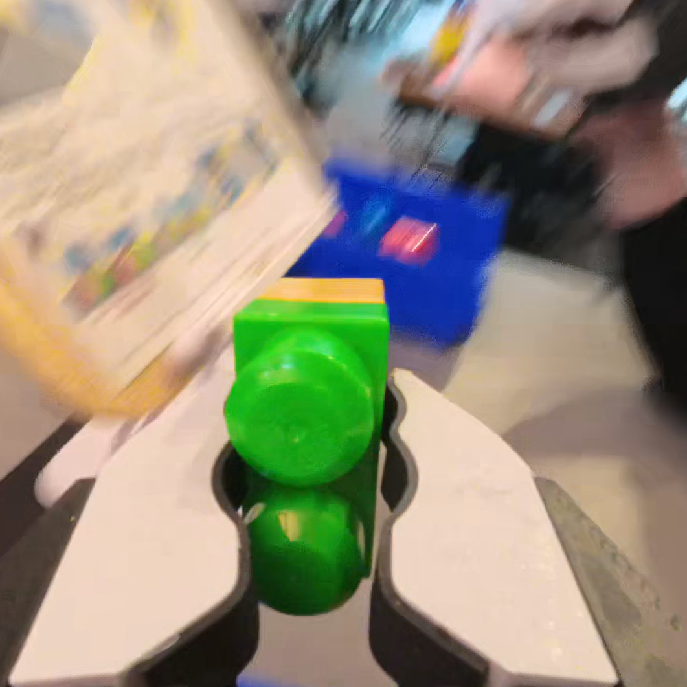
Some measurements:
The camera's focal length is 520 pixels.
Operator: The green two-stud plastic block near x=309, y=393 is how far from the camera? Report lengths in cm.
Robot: 8.7 cm
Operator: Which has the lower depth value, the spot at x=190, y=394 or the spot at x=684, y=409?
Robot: the spot at x=190, y=394
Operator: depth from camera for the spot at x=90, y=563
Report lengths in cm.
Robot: 7.0 cm
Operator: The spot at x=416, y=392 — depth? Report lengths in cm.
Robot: 11.7 cm
